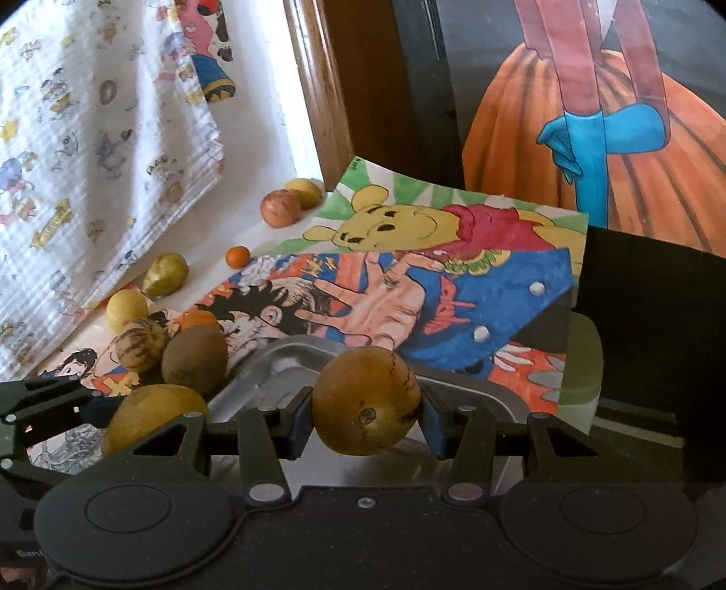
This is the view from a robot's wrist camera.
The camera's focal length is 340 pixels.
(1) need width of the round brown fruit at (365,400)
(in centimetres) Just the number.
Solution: 4.1
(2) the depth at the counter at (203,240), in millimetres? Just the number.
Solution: 483
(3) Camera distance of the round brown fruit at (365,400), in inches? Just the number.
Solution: 4.6
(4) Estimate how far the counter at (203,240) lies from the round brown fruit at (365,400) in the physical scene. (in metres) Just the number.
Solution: 0.471
